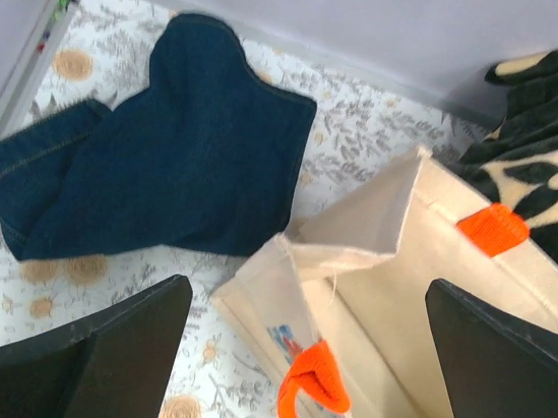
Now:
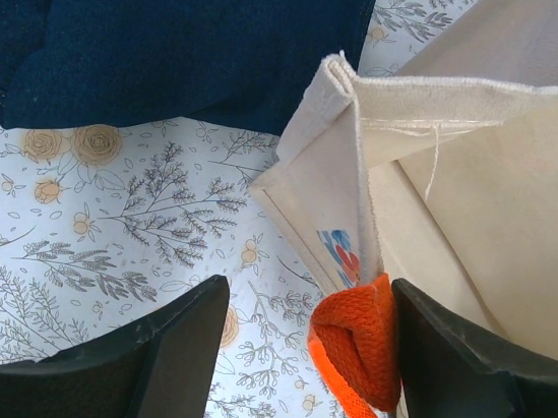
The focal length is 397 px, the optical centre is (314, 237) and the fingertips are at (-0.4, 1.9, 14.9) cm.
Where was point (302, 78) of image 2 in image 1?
[250, 219]
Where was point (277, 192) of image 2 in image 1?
[233, 301]
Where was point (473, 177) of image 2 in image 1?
[376, 285]
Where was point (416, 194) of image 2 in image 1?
[340, 297]
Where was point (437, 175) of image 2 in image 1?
[353, 283]
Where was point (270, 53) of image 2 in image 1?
[227, 202]
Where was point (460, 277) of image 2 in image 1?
[381, 361]
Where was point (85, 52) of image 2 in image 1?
[91, 205]
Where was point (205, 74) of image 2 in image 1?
[179, 218]
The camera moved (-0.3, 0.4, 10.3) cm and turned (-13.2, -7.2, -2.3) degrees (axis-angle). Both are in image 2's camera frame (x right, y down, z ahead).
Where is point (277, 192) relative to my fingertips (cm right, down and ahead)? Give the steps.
Match in image 1: (233, 301)
Lens distortion: small, but the shift is too small to rely on once the turn is undone
Depth by eye ~ 33.8 cm
Right of the camera = (x - centre x) * depth / focal length = (277 - 314) * 33.8 / 397 = -3.2 cm
Down from the camera = (y - centre y) * depth / focal length = (192 - 237) * 33.8 / 397 = -3.8 cm
Offset = (right, down, depth) - fingertips = (-3.2, -3.8, 33.8) - (-0.4, 1.9, 14.9) = (-2.8, -5.7, 18.9) cm
If I closed now, would that point be between the fingertips? no
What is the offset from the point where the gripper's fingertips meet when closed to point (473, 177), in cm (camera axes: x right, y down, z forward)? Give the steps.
Match in image 1: (376, 285)
Lens distortion: small
With the camera's turn undone = (376, 285) rotated by (13.2, 7.2, 2.3) degrees = (428, 197)
Shift in x = 428 - 473 = -45 px
Pixels from centre = 428 - 314 = 114 px
Depth = (focal length * move right - pixels from centre * move ahead) / shift = (397 * (-0.3) - 114 * 10.3) / (-45) = (-119.1 - 1174.2) / (-45) = -1293.3 / (-45) = 28.7 cm
Right of the camera = (x - centre x) * depth / focal length = (473 - 314) * 28.7 / 397 = 11.5 cm
Down from the camera = (y - centre y) * depth / focal length = (177 - 237) * 28.7 / 397 = -4.3 cm
Offset = (right, down, depth) - fingertips = (11.5, -4.3, 28.7) - (-0.4, 1.9, 14.9) = (11.9, -6.2, 13.8) cm
If I closed now, would that point be between the fingertips? no
